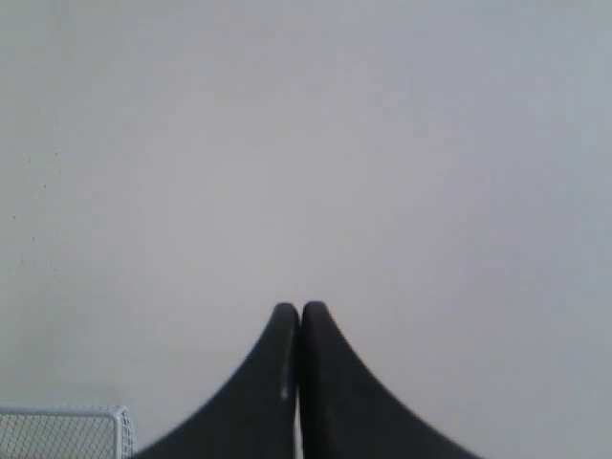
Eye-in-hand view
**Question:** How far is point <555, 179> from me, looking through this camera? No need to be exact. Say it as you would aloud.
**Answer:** Sixty-six centimetres

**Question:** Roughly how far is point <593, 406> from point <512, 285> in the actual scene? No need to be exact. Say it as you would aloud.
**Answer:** Twenty-one centimetres

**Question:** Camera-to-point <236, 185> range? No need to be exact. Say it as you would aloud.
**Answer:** Sixty-eight centimetres

